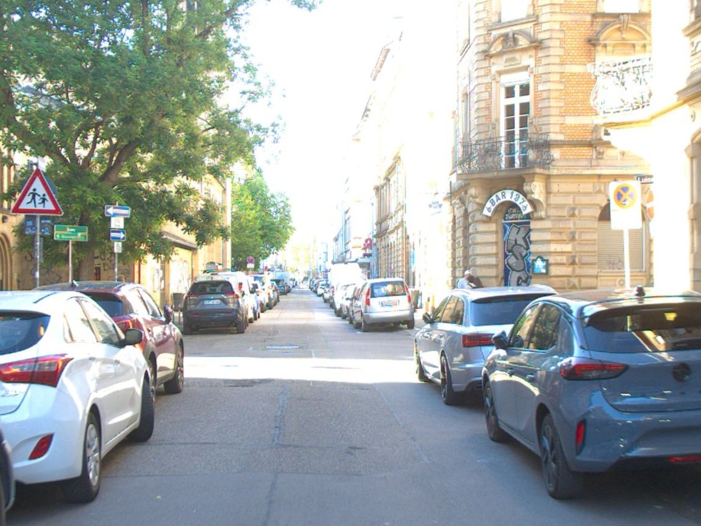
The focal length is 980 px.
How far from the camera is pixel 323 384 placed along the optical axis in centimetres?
1461

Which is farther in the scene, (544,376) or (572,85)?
(572,85)

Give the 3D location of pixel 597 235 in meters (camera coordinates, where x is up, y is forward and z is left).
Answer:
(0.79, 29.73, -7.45)

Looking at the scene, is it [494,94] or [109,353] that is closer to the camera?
[109,353]

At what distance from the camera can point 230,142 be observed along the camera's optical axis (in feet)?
109

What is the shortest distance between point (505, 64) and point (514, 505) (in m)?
25.4

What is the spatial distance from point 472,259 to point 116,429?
25.1m

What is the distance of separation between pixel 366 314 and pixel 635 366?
24.5m

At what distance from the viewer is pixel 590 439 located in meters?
6.90

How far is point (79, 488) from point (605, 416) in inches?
143

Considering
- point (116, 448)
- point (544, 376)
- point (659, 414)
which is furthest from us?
point (116, 448)

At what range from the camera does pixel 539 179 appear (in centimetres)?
2947

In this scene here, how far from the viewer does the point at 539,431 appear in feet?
26.1

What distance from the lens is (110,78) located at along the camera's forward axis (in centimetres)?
2486

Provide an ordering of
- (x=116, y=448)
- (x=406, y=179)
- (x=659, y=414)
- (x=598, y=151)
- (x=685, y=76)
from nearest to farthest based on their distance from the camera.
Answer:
(x=659, y=414), (x=116, y=448), (x=685, y=76), (x=598, y=151), (x=406, y=179)

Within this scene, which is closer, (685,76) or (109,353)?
(109,353)

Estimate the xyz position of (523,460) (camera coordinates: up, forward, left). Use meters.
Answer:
(-1.67, 8.67, -1.54)

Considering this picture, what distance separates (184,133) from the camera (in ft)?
98.9

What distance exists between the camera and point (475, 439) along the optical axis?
9.69 metres

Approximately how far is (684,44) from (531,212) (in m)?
15.4

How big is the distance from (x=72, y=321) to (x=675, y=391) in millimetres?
4356

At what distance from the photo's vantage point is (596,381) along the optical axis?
6.97m

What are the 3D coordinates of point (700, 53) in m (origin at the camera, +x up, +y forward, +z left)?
(2.90, 14.38, -5.10)
